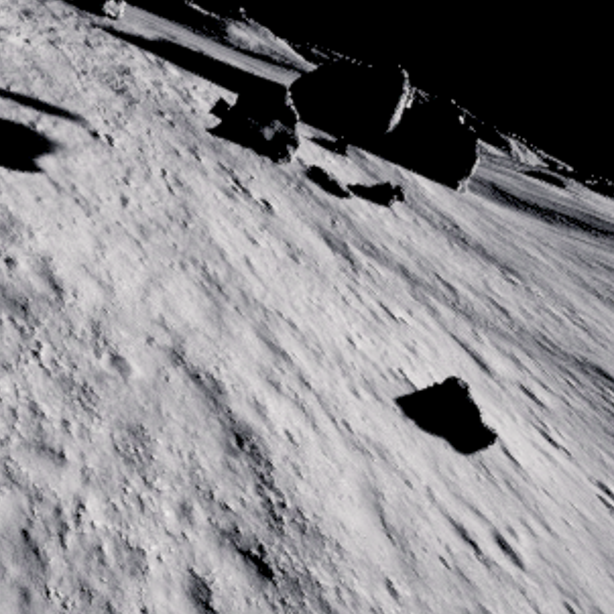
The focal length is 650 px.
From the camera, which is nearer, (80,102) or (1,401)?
(1,401)

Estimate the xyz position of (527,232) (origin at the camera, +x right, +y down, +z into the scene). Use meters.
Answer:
(20.22, -7.10, 58.35)

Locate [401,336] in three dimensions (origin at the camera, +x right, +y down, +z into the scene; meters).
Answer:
(2.80, 0.71, 19.31)

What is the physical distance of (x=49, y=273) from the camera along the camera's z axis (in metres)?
11.5

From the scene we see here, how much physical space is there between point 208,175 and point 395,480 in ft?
42.5

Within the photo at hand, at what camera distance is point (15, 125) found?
52.9 feet

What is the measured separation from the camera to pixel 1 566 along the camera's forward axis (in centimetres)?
689

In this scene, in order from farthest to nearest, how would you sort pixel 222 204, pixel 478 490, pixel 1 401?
pixel 222 204 → pixel 478 490 → pixel 1 401

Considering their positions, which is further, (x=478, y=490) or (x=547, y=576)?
(x=478, y=490)

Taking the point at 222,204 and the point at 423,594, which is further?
the point at 222,204

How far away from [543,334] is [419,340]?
12.9m

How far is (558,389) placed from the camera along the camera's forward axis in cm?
2363

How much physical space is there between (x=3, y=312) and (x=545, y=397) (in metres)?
17.6

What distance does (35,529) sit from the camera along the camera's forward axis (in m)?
7.42

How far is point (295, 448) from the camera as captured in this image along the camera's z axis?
11.5m

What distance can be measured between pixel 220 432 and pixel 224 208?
1057 centimetres

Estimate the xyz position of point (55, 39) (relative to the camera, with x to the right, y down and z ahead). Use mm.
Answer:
(-10183, -10953, 25395)

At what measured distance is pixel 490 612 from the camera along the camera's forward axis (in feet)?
35.5

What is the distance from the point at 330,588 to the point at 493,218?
50.1m

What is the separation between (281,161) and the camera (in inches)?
745

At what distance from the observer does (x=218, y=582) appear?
8289 millimetres

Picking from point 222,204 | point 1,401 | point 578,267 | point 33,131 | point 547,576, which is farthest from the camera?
point 578,267

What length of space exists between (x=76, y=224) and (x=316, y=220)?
12541mm
